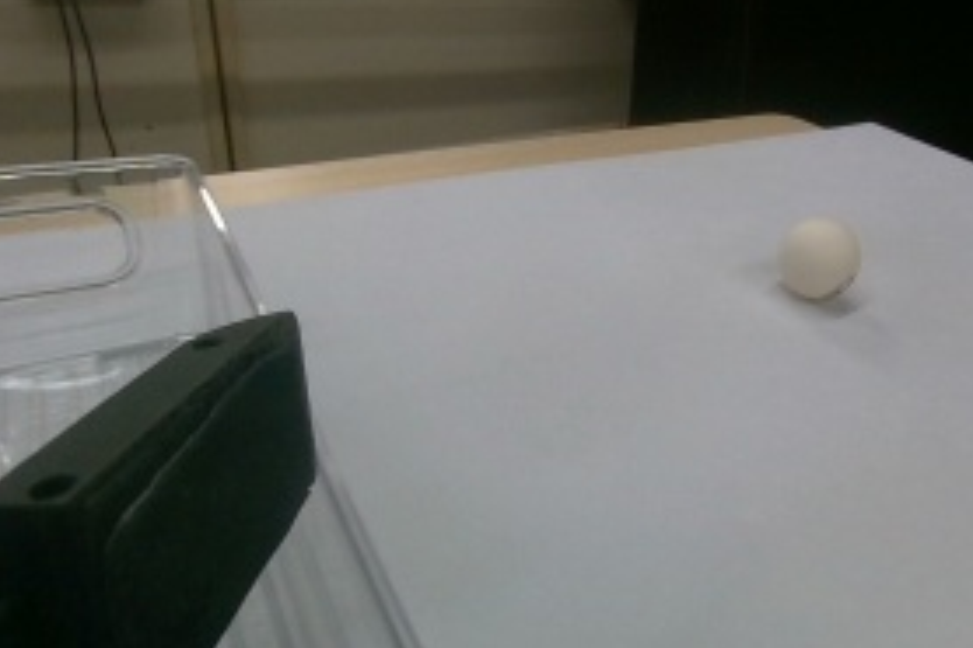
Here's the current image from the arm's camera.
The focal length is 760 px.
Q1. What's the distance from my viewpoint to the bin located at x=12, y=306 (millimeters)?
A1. Around 260 mm.

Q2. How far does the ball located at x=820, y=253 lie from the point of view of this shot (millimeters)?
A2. Around 357 mm.

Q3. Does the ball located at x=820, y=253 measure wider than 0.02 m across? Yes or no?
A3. Yes.

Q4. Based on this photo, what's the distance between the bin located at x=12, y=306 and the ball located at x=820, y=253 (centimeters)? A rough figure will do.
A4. Around 32 cm.

